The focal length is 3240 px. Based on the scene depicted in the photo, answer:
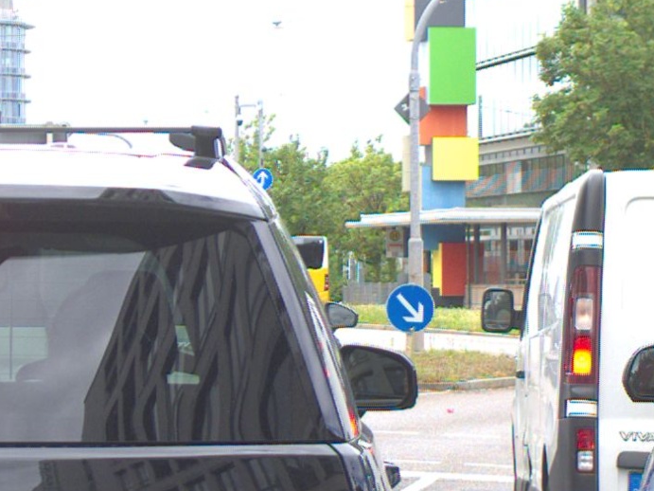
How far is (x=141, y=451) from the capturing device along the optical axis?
192 inches

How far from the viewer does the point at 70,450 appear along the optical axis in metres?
4.91

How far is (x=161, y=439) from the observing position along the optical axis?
4.84 meters

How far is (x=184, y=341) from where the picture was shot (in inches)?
190

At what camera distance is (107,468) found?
16.1ft

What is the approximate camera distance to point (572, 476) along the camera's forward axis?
14.4 metres
